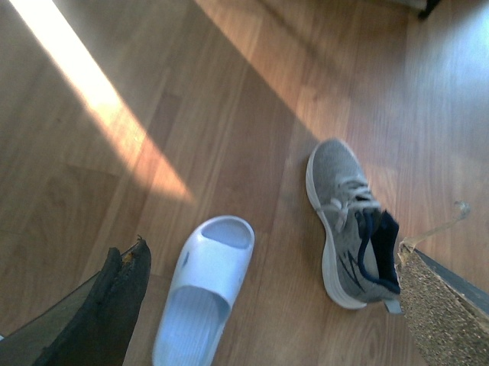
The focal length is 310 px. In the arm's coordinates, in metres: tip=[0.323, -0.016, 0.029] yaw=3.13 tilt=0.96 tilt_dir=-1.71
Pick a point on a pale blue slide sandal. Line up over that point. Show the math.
Pale blue slide sandal: pixel (200, 290)
Where the gripper would land: (198, 307)
Offset right in the picture ≈ 0.001 m
Offset up in the picture ≈ 0.024 m
Picture right, in the arm's axes = (cos(yaw), sin(yaw)) = (cos(3.13), sin(3.13)) = (-1.000, 0.012)
Picture up, in the arm's axes = (-sin(yaw), cos(yaw)) = (-0.012, -1.000)
Move = offset right × picture right + offset up × picture up = 0.001 × (-1.000, 0.012) + 0.024 × (-0.012, -1.000) = (-0.001, -0.024) m
Goal = tip + move = (0.323, -0.016) + (-0.001, -0.024) = (0.322, -0.040) m
Length of the move = √((-0.001)² + (-0.024)²) = 0.024 m
Already lined up (within 0.02 m)? 0.024 ≥ 0.02, so no
